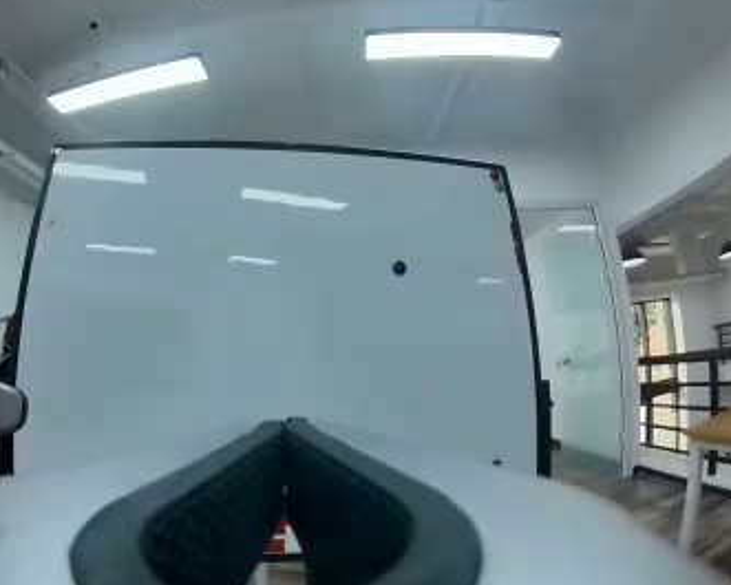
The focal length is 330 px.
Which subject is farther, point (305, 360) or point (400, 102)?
point (400, 102)

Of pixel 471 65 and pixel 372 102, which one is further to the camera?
pixel 372 102

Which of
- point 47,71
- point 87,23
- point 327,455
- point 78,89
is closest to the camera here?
point 327,455

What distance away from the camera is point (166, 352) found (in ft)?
1.81

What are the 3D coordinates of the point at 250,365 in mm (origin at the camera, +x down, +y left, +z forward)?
(141, 211, 599)

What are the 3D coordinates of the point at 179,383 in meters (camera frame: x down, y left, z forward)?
(0.178, 0.335, 0.550)

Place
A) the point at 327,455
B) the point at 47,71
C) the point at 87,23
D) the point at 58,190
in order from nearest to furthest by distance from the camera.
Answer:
the point at 327,455 → the point at 58,190 → the point at 87,23 → the point at 47,71

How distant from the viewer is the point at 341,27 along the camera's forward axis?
2155mm

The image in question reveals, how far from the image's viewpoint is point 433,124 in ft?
10.88

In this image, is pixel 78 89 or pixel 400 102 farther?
pixel 400 102

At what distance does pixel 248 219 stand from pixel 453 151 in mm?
3576

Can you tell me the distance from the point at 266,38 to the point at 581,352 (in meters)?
4.15

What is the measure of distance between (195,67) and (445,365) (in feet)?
6.45

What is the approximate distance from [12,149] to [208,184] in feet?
12.31

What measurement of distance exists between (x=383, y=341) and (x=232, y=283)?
0.32 metres

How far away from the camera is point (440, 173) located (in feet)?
2.70

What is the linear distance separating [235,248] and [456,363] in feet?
1.73

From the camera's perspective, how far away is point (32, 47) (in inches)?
56.74

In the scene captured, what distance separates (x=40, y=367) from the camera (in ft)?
1.49

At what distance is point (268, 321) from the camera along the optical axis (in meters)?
0.62

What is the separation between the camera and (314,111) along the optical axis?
298.8cm

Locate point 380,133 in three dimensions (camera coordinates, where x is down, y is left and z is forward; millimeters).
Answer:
(-1702, -220, 3416)

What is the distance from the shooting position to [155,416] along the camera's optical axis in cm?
52.4
